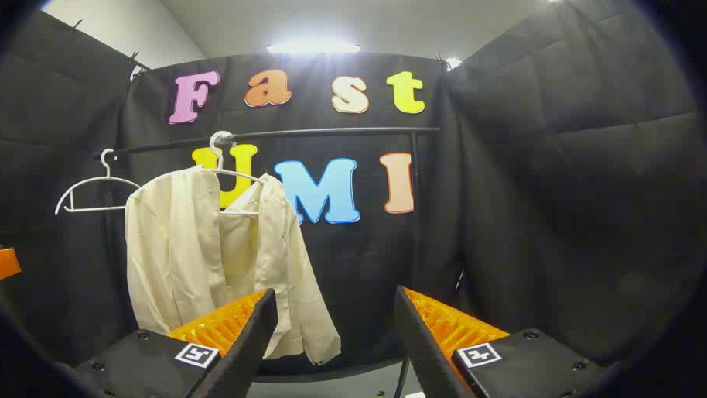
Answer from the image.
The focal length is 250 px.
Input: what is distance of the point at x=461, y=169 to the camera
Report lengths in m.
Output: The depth is 1.077 m.
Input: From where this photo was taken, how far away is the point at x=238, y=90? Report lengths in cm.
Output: Approximately 97.4 cm.
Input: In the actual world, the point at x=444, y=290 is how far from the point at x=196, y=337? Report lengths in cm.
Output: approx 122.1 cm
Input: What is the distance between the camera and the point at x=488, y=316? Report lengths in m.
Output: 0.778 m.
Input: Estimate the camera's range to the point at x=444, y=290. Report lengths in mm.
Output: Roughly 1087 mm.
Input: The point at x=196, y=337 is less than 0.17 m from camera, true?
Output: yes
